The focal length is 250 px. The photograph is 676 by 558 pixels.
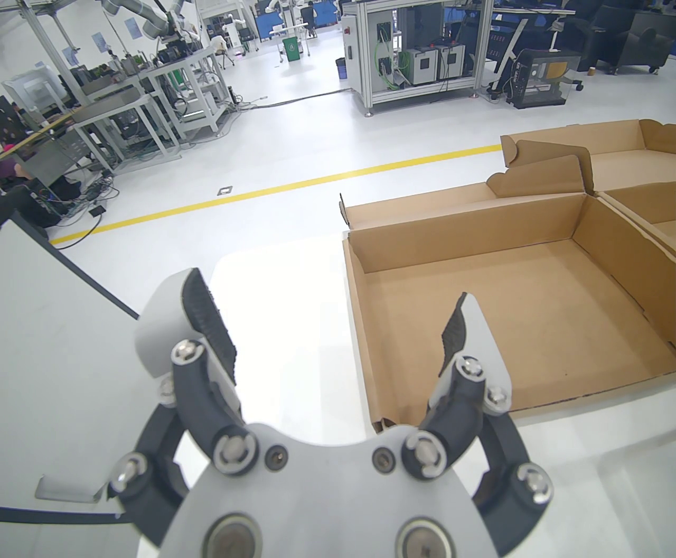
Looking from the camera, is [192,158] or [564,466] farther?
[192,158]

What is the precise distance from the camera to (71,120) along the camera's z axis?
2.680m

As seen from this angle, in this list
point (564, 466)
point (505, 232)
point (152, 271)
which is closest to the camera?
point (564, 466)

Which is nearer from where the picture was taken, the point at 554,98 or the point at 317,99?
the point at 554,98

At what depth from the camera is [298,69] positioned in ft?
14.556

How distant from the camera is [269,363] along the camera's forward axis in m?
0.304

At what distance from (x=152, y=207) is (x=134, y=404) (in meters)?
2.309

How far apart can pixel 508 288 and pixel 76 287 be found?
0.684 metres

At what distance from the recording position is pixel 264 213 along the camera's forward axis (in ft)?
5.975

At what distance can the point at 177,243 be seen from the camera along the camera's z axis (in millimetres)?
1787

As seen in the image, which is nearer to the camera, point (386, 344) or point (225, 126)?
point (386, 344)

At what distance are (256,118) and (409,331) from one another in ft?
12.753

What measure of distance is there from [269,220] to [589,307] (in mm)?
1707

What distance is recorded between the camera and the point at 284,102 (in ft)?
11.426

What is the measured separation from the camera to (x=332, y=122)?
270.3 centimetres

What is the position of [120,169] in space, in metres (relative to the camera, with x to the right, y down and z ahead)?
(-2.661, -1.430, 3.053)

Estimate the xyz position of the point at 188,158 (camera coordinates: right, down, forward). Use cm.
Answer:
(-163.6, -143.1, 284.8)

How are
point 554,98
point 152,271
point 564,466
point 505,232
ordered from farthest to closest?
1. point 554,98
2. point 152,271
3. point 505,232
4. point 564,466

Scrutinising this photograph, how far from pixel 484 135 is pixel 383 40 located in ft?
4.424

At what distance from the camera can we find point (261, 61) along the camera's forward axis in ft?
16.654

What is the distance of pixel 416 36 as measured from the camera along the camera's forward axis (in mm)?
2574

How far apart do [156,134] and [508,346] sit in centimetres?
385.6

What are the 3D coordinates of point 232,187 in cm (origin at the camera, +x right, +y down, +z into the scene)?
(-84.9, -82.9, 217.6)
